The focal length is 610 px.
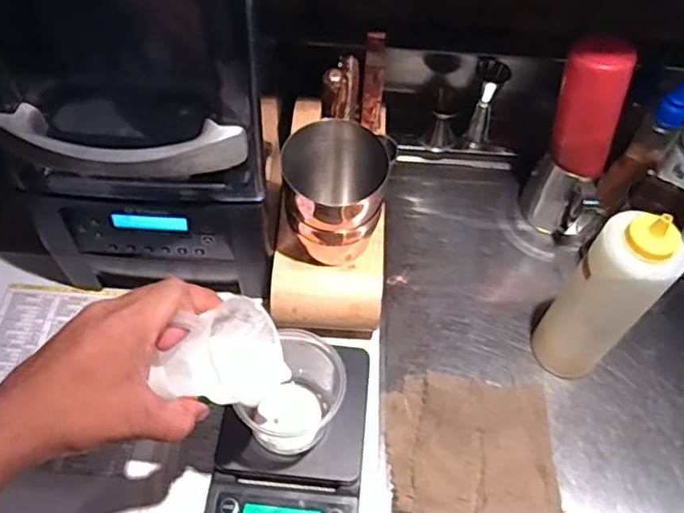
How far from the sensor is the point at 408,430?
58.2cm

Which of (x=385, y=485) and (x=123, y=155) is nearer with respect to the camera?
(x=123, y=155)

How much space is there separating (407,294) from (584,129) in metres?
0.251

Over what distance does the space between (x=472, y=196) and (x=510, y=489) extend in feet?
1.184

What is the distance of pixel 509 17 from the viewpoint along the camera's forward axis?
70.8cm

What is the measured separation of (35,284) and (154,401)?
0.353 m

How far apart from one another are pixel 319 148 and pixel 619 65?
0.294m

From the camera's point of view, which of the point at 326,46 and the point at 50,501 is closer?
the point at 50,501

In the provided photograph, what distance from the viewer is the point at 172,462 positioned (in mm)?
548

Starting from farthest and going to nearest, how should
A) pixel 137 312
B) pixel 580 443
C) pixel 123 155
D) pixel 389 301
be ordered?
pixel 389 301 > pixel 580 443 > pixel 123 155 > pixel 137 312

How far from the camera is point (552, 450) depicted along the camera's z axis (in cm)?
58.0

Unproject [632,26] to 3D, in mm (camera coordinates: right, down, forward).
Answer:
(344, -272, 714)

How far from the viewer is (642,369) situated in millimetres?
633

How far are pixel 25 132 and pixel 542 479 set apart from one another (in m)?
0.517

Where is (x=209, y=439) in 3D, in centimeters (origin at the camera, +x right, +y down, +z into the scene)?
(-11.9, 16.6, 55.9)

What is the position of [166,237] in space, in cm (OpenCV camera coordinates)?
(-16.0, -1.7, 56.6)

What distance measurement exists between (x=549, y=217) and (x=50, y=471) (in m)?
0.574

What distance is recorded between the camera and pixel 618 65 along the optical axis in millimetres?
567

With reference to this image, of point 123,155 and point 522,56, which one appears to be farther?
point 522,56

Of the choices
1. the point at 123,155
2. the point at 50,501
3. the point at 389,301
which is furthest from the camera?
the point at 389,301

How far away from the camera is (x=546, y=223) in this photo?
0.722 meters

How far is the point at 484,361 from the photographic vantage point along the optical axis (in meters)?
0.635

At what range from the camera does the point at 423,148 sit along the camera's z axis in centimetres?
78.1
